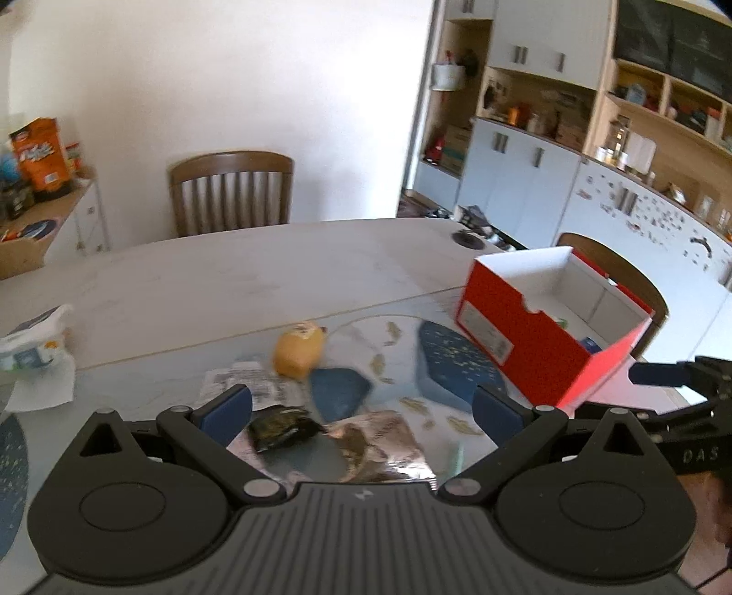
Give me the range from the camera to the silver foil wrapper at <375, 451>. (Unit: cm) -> 27.2 cm or so.
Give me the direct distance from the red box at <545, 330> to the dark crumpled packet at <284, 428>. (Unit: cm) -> Around 30.0 cm.
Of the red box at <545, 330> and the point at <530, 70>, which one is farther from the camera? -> The point at <530, 70>, by depth.
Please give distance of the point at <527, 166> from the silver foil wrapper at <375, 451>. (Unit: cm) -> Roughly 245.4 cm.
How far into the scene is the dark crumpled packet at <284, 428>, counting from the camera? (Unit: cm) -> Its depth is about 28.0 cm.
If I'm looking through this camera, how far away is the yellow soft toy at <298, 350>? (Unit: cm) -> Roughly 35.7 cm.
